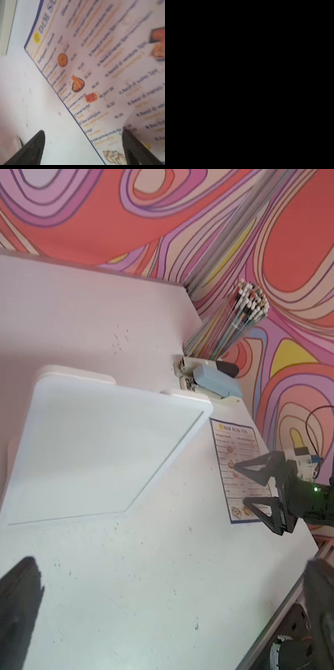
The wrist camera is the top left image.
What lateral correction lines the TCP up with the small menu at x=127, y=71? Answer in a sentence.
The lateral move that lines the hand up with the small menu at x=127, y=71 is 38 mm to the right.

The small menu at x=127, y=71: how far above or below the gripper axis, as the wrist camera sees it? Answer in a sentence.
The vertical component of the small menu at x=127, y=71's offset from the gripper axis, in the wrist image, is 59 mm up.

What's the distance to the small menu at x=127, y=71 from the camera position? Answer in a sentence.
The depth at the small menu at x=127, y=71 is 81 mm.

